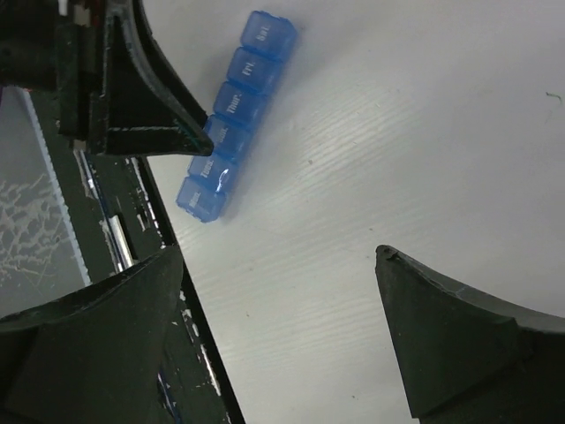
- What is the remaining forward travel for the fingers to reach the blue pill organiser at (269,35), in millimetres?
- Roughly 191 millimetres.
